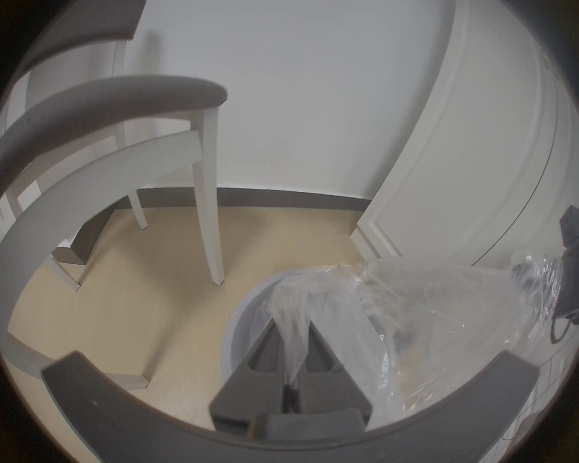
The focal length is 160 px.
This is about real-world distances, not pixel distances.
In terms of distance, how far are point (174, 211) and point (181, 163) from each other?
52.4 centimetres

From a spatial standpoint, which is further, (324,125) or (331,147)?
(331,147)

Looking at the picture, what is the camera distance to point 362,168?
2.299ft

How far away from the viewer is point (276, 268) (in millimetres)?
500

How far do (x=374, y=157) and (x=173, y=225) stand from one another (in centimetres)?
93.0

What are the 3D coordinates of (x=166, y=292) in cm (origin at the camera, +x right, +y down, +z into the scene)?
(-33.3, 16.4, 34.1)

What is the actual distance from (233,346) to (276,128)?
584 millimetres

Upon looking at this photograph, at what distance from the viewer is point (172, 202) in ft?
1.767

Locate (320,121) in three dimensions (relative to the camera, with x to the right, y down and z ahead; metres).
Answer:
(0.115, -0.406, 0.491)

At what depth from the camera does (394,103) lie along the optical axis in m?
0.468

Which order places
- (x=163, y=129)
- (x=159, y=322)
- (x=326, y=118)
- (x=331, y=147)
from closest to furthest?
(x=159, y=322) < (x=163, y=129) < (x=326, y=118) < (x=331, y=147)

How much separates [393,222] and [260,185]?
530mm

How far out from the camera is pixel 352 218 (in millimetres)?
849

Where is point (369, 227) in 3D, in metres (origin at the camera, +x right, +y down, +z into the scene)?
(0.323, -0.021, 0.589)

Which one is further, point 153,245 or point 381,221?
point 381,221

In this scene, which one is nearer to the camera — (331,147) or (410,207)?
(410,207)

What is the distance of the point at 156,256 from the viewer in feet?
1.305

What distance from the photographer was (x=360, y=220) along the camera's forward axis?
2.091 ft

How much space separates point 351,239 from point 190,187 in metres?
0.729

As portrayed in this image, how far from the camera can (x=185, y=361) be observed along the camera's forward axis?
9.76 inches

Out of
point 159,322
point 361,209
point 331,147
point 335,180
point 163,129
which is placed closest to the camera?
point 159,322

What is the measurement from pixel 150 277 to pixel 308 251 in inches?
21.02

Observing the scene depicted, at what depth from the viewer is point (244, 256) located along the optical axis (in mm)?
498
